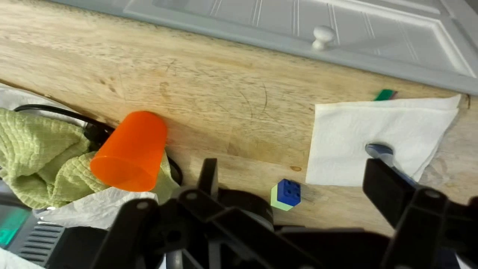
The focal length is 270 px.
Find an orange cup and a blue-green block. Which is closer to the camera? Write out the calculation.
Orange cup: pixel (130, 151), depth ≈ 30.7 cm
Blue-green block: pixel (287, 194), depth ≈ 42.1 cm
Compare the depths: 30.7 < 42.1
Answer: orange cup
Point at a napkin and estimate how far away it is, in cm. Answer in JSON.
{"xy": [347, 145], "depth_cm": 35.4}
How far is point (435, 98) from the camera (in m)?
0.288
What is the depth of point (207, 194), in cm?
11.8
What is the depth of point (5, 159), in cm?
37.4
